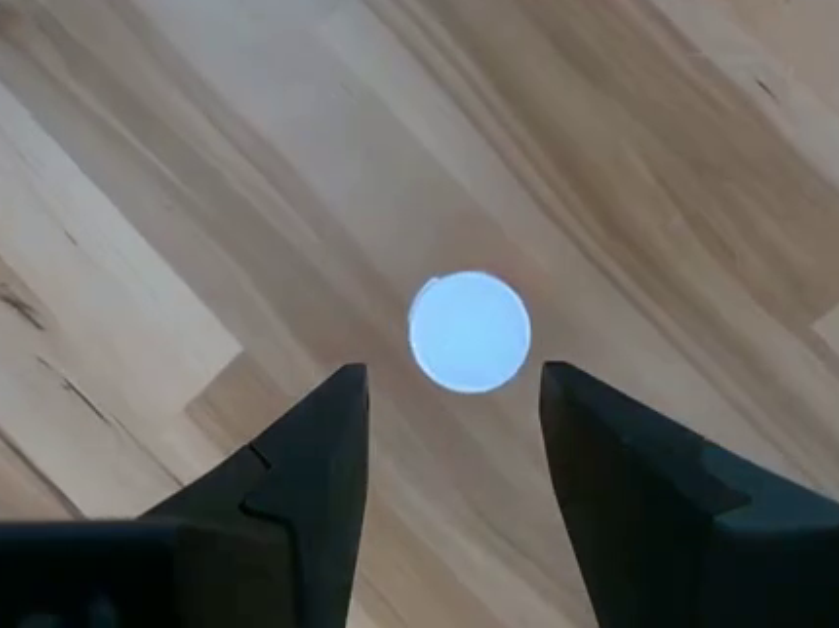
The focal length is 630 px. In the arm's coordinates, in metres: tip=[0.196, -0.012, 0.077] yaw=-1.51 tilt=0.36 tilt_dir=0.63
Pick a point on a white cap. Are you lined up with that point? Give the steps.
White cap: pixel (467, 311)
Where the gripper would land: (479, 358)
Gap right in the picture ~ -0.002 m
Gap up in the picture ~ 0.010 m
Picture right, in the arm's axes = (cos(yaw), sin(yaw)) = (cos(-1.51), sin(-1.51)) = (0.061, -0.998)
Picture up, in the arm's axes = (-sin(yaw), cos(yaw)) = (0.998, 0.061)
Move = gap right * picture right + gap up * picture up = -0.002 * (0.061, -0.998) + 0.010 * (0.998, 0.061) = (0.010, 0.003) m
Goal = tip + move = (0.196, -0.012) + (0.010, 0.003) = (0.206, -0.009) m
Distance to move = sqrt(0.010**2 + 0.003**2) = 0.010 m
Lined up (within 0.02 m)? 0.010 < 0.02, so yes
